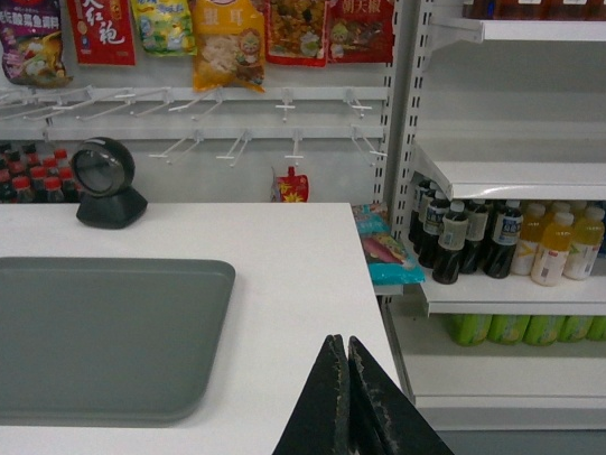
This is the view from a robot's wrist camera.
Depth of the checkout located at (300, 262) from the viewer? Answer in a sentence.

The distance between the lens and the checkout located at (300, 262) is 623 millimeters.

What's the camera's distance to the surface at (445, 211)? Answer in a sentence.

From the look of it, the surface at (445, 211) is 1072 millimeters from the camera.

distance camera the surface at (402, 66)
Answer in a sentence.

Relative to the camera, the surface at (402, 66) sits at a depth of 1138 millimeters.

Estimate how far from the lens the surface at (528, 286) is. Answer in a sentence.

The range from the camera to the surface at (528, 286) is 1093 millimeters.

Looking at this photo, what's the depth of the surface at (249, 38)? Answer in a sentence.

Looking through the camera, the surface at (249, 38) is about 1029 millimeters away.

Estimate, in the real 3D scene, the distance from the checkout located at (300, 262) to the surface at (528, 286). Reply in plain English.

Straight-line distance, the checkout located at (300, 262) to the surface at (528, 286): 732 millimeters.

